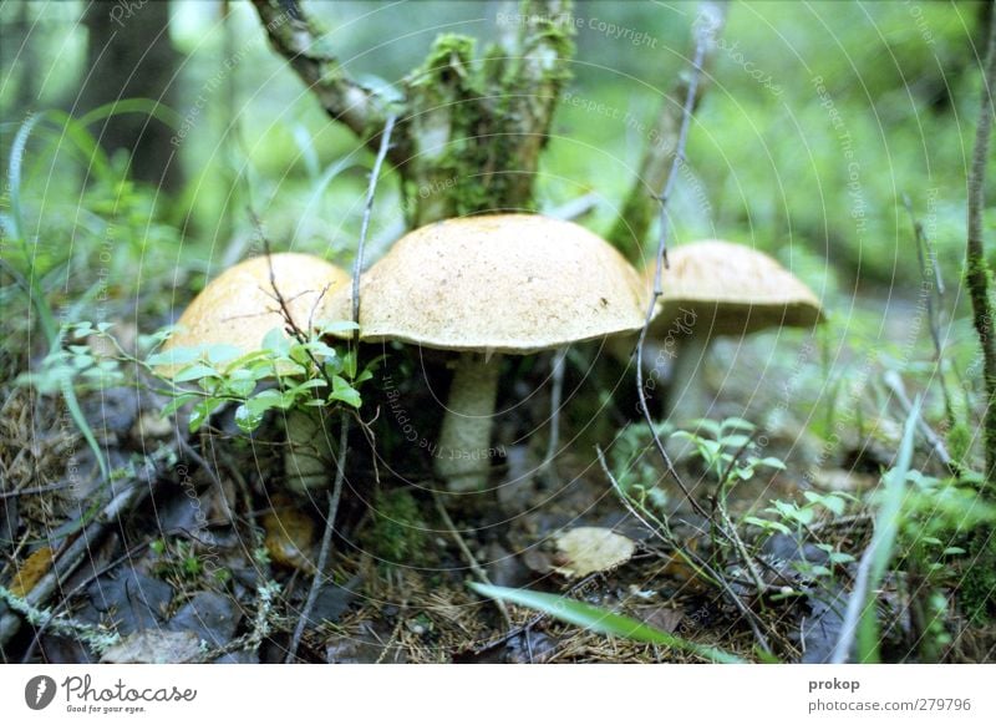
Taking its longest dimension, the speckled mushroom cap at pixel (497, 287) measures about 4.6 inches.
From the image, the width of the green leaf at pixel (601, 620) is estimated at 0.3 inches.
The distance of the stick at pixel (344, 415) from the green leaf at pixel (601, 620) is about 4.8 inches.
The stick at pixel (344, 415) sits 11.2 inches from the camera.
